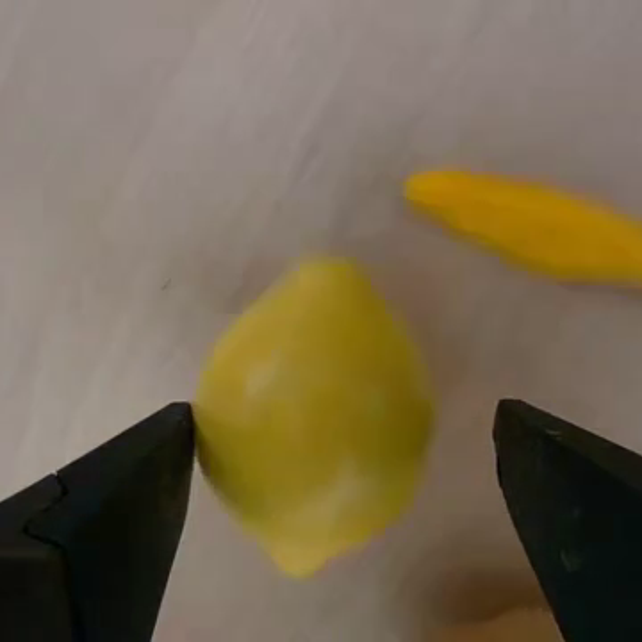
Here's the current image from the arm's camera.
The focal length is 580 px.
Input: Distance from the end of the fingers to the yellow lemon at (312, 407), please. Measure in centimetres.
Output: Roughly 1.4 cm.
